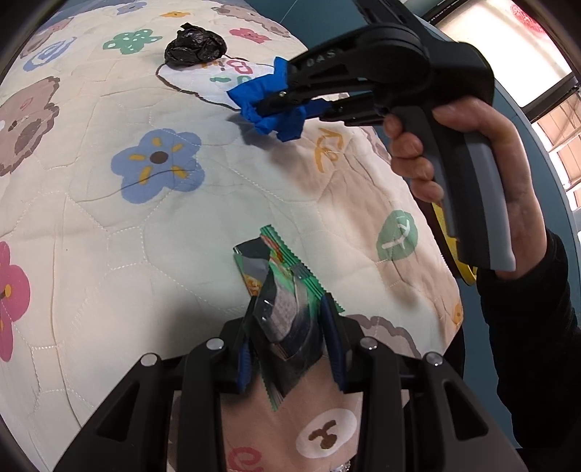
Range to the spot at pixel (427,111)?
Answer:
About 0.100 meters.
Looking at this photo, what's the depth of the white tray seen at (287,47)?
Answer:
The camera can't see the white tray from here.
